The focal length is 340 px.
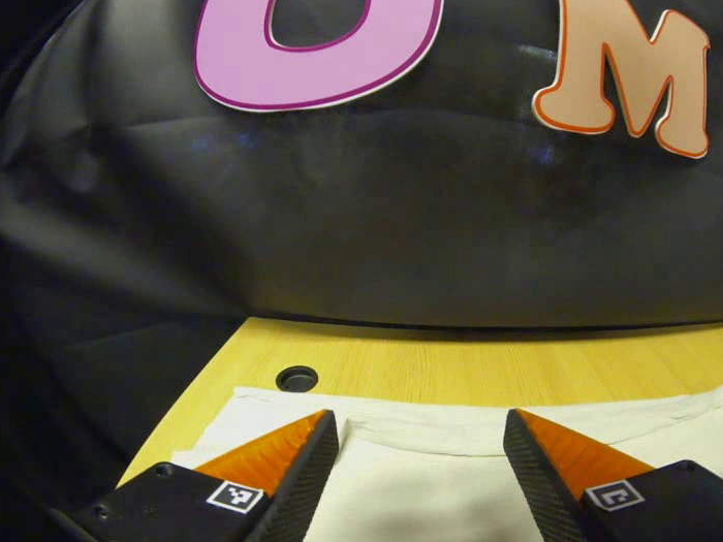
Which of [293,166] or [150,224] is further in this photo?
[150,224]

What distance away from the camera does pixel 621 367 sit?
328mm

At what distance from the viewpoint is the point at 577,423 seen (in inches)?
10.12

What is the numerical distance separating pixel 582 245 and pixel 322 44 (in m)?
0.374

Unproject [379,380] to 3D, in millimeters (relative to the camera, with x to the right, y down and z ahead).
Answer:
(18, 151, 383)

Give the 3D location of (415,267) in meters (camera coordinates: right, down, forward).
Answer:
(0.062, -0.004, 0.376)

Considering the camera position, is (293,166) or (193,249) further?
(193,249)

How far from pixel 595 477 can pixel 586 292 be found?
0.368 metres

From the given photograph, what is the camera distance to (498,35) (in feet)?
0.693

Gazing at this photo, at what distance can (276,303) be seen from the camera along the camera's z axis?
45.2cm

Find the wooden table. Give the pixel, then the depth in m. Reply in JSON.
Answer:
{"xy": [484, 370], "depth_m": 0.378}

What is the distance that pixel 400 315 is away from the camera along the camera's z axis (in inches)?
16.74

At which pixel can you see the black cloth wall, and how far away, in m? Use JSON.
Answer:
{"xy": [422, 229], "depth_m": 0.346}

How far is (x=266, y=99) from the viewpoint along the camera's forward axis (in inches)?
11.23

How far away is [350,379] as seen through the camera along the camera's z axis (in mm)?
388

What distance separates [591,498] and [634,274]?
412 mm

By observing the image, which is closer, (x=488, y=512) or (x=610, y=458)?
(x=610, y=458)

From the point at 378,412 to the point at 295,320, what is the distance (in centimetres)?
22.4

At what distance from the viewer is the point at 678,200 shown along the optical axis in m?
0.257
